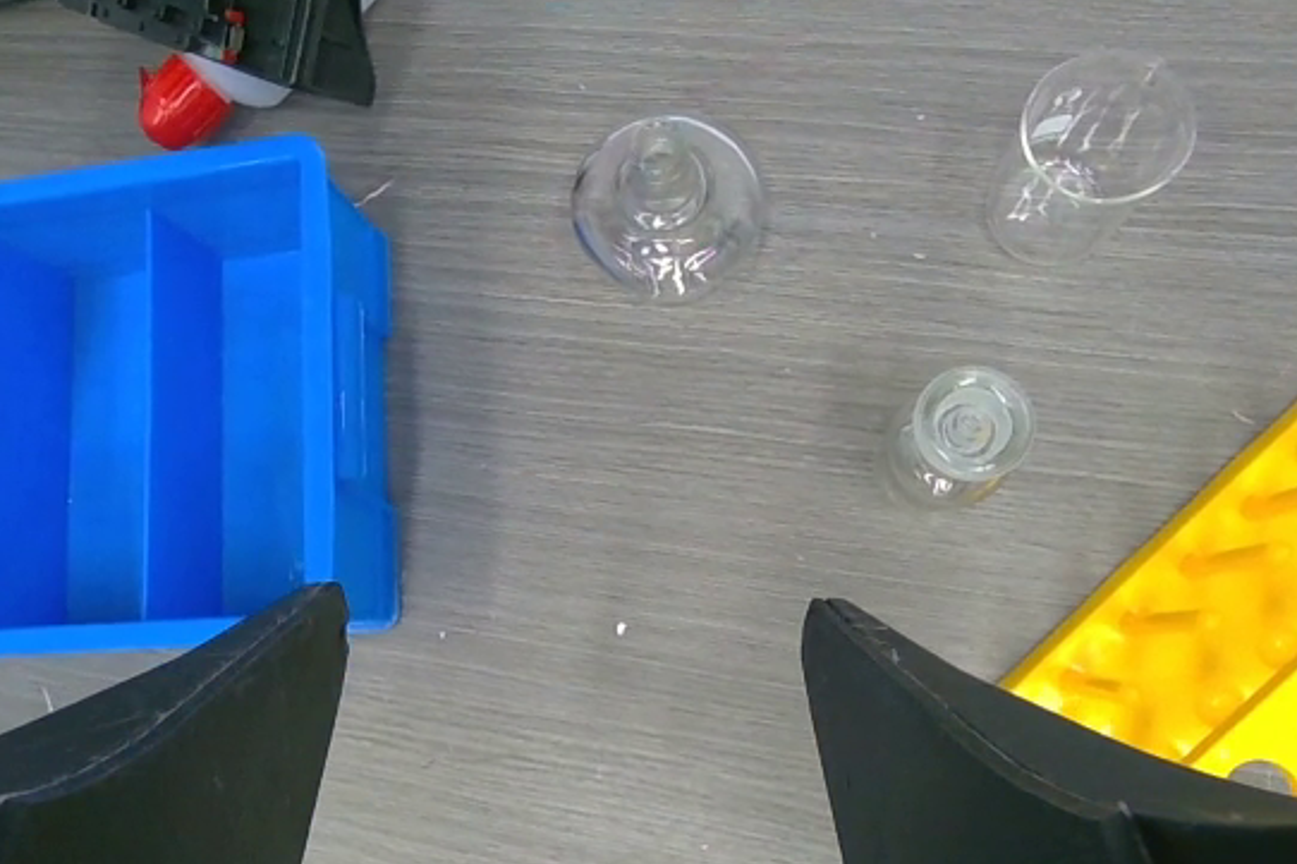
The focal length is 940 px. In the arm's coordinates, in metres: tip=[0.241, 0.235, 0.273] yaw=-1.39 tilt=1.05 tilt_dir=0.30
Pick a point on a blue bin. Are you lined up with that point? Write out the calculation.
Blue bin: pixel (101, 415)
Going straight down, the gripper lands at: (703, 649)
Gap right in the picture ≈ -0.292 m
Gap up in the picture ≈ 0.112 m
Picture right, in the arm's axes = (cos(yaw), sin(yaw)) = (cos(-1.39), sin(-1.39)) = (0.180, -0.984)
Picture up, in the arm's axes = (-sin(yaw), cos(yaw)) = (0.984, 0.180)
Move = gap right × picture right + gap up × picture up = -0.292 × (0.180, -0.984) + 0.112 × (0.984, 0.180) = (0.058, 0.307) m
New position = tip + move = (0.241, 0.235) + (0.058, 0.307) = (0.299, 0.542) m
Distance to move = √(0.058² + 0.307²) = 0.312 m
Lined up (within 0.02 m)? 0.312 ≥ 0.02, so no
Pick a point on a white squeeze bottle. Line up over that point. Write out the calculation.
White squeeze bottle: pixel (192, 92)
Going straight down, the gripper lands at: (703, 649)
Gap right in the picture ≈ -0.231 m
Gap up in the picture ≈ 0.257 m
Picture right, in the arm's axes = (cos(yaw), sin(yaw)) = (cos(-1.39), sin(-1.39)) = (0.180, -0.984)
Picture up, in the arm's axes = (-sin(yaw), cos(yaw)) = (0.984, 0.180)
Move = gap right × picture right + gap up × picture up = -0.231 × (0.180, -0.984) + 0.257 × (0.984, 0.180) = (0.211, 0.274) m
New position = tip + move = (0.241, 0.235) + (0.211, 0.274) = (0.452, 0.509) m
Distance to move = √(0.211² + 0.274²) = 0.346 m
Lined up before moving (within 0.02 m)? 0.346 ≥ 0.02, so no
